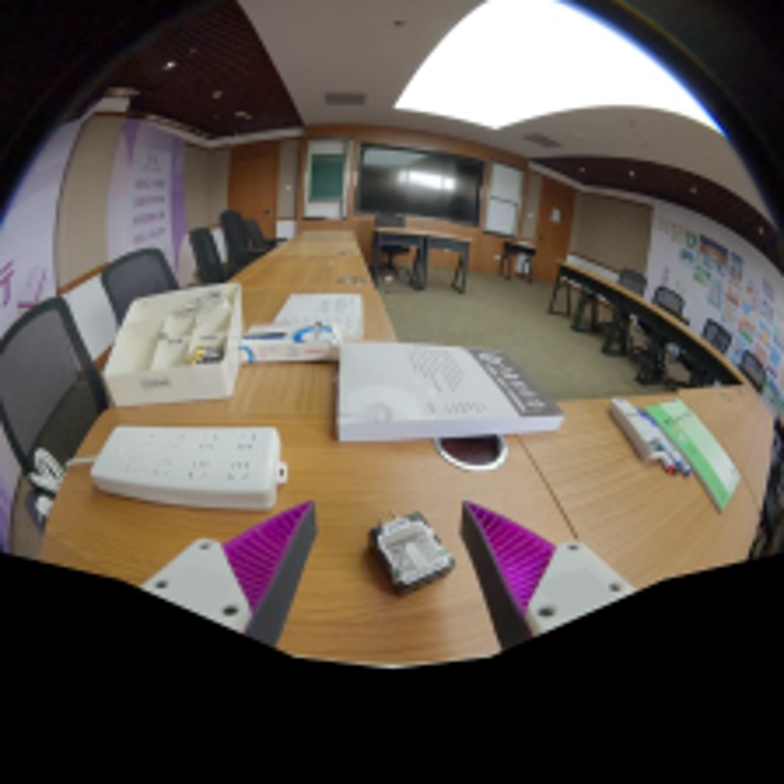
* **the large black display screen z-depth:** 440.6 centimeters
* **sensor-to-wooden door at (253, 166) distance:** 377.1 centimeters
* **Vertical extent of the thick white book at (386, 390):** 2.6 centimeters
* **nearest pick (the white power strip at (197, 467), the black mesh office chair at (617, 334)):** the white power strip
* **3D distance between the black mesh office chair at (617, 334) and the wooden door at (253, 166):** 610.9 centimeters
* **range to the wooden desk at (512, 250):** 523.3 centimeters
